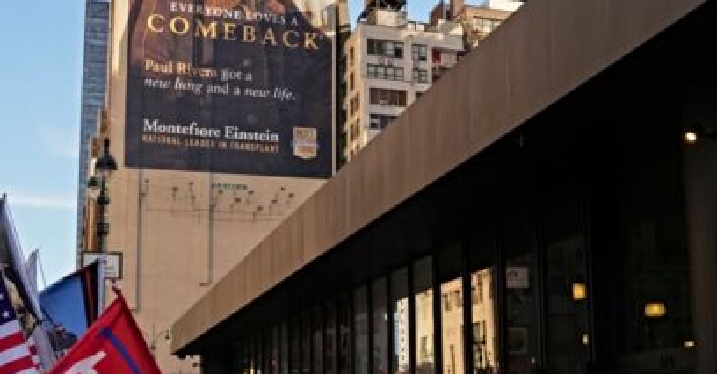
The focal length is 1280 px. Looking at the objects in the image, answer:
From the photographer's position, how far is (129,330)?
4900 millimetres

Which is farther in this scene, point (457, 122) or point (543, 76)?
point (457, 122)

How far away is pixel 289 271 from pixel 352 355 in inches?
123

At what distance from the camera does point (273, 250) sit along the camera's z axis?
89.3ft

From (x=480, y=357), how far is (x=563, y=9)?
357 inches

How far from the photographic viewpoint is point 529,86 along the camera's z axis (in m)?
12.0

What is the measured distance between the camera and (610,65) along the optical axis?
10.4 m

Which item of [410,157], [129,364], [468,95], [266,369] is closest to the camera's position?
[129,364]

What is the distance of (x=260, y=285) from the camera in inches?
1144

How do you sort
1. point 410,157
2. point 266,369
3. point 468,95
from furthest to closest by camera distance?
point 266,369
point 410,157
point 468,95

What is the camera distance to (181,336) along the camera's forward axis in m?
51.0

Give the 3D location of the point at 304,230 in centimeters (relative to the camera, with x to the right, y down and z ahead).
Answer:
(-98, 80, 2344)

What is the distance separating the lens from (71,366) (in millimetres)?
4864

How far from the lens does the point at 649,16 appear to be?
9.77m

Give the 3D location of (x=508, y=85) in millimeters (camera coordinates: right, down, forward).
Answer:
(1471, -998, 12557)

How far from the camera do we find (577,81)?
11017mm

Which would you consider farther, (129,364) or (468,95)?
(468,95)

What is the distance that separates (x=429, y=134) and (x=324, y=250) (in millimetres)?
6717

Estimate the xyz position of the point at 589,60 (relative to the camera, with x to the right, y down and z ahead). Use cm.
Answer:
(194, -106, 1077)

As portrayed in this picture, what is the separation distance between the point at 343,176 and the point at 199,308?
80.9 feet

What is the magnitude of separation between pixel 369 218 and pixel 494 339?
101 inches

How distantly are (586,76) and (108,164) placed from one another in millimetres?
12330

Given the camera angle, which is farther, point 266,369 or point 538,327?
point 266,369
